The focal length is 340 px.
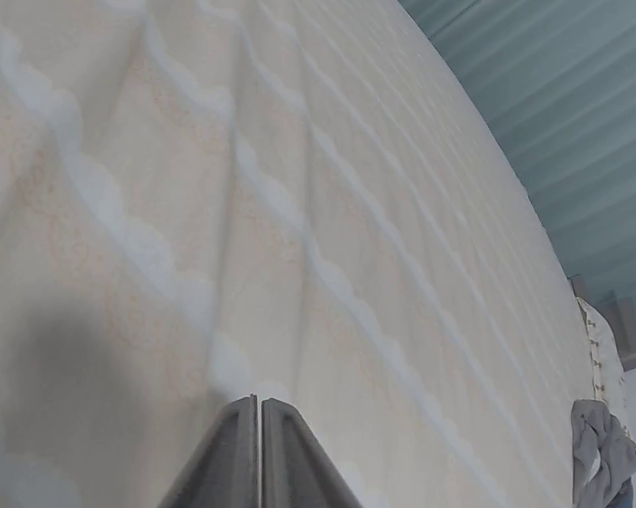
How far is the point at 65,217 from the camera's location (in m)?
0.092

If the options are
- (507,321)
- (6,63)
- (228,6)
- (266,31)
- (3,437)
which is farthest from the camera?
(507,321)

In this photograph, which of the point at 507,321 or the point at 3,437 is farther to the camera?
the point at 507,321

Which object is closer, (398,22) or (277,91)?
(277,91)

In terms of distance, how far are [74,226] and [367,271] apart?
0.157m

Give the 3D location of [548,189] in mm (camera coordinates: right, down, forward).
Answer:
(977, -254, 1310)

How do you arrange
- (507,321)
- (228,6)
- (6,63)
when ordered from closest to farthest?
(6,63) < (228,6) < (507,321)

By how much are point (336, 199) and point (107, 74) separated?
143mm

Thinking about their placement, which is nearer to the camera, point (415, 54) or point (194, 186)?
point (194, 186)

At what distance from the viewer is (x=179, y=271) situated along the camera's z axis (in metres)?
0.115

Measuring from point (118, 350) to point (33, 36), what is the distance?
0.138m

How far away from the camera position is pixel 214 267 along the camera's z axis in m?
0.123

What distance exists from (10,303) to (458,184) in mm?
460

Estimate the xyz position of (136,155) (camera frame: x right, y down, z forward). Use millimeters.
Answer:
(-71, -39, 118)

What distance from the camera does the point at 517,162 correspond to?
1.305m

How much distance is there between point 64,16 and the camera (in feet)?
0.365

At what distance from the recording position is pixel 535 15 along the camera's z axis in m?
0.990

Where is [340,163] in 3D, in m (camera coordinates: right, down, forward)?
(0.016, -0.061, 0.228)

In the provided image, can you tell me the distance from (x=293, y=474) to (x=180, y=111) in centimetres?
14.8

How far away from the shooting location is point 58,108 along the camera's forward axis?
93 millimetres

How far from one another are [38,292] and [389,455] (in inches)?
6.97

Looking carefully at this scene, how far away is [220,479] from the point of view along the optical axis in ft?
0.202

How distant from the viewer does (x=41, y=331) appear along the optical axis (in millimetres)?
77
